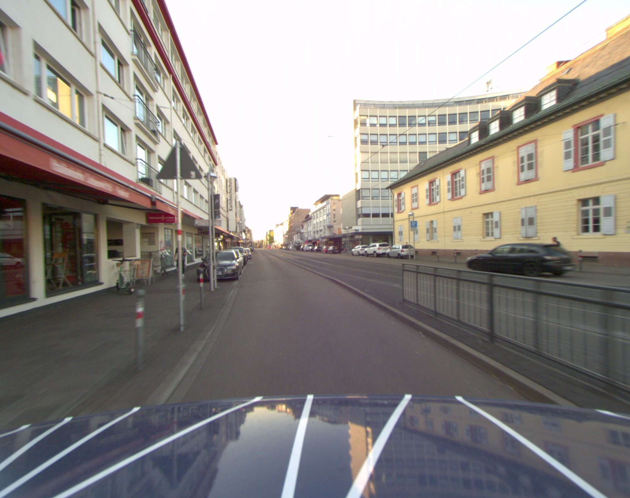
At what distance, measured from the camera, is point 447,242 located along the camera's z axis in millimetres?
27793

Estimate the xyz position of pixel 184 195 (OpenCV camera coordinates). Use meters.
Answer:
(-9.73, -3.98, 21.48)

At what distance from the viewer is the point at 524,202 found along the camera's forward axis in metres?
19.8

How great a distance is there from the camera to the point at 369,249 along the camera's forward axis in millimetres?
36183

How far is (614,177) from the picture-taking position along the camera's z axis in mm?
14751

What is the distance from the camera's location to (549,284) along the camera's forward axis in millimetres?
9865

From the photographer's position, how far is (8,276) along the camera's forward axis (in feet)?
21.5

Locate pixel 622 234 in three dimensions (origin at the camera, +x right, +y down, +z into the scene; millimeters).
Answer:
(15237, -723, 14564)

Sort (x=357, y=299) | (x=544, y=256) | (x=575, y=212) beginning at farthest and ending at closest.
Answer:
(x=575, y=212) > (x=544, y=256) > (x=357, y=299)

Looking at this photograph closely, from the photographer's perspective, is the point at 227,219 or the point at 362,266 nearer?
the point at 362,266

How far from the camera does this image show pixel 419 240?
32561 millimetres

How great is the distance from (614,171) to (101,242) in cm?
2321

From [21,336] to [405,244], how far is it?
28348 mm

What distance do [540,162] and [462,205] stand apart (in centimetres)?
737

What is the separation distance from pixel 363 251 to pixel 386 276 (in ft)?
86.1

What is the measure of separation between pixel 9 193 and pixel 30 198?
0.65 m

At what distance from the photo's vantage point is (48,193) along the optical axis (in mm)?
7096

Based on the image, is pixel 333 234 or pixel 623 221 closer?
pixel 623 221

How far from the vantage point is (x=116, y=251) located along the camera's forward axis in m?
15.1

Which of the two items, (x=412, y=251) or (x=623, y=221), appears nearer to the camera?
(x=623, y=221)

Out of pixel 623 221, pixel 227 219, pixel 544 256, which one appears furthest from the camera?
pixel 227 219

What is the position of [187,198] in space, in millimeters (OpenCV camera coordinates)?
(-10366, -4088, 23440)

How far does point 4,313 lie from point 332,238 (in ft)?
231
